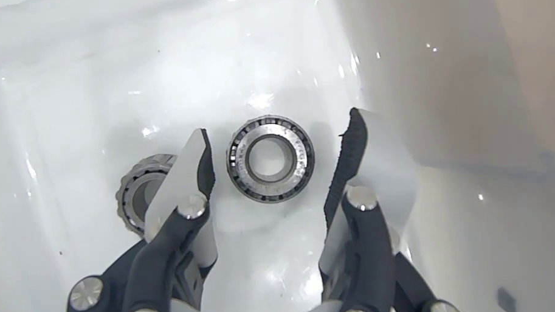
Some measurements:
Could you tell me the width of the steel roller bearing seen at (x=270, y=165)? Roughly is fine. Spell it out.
thirty-eight millimetres

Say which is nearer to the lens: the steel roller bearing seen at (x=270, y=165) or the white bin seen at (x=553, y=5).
the white bin

